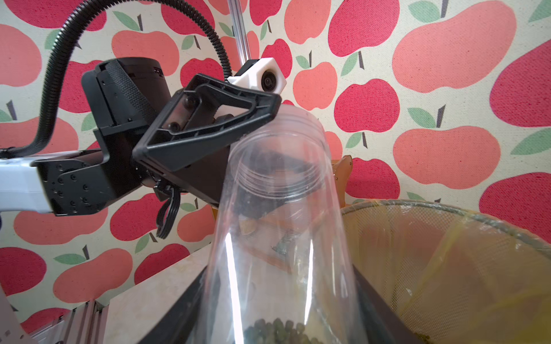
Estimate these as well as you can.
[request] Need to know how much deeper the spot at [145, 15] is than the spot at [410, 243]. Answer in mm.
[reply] about 338 mm
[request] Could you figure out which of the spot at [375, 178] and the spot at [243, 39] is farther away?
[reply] the spot at [243, 39]
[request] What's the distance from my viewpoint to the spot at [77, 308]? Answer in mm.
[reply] about 616 mm
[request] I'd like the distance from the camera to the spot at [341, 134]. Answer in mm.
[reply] about 626 mm
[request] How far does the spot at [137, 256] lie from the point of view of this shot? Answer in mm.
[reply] about 700 mm
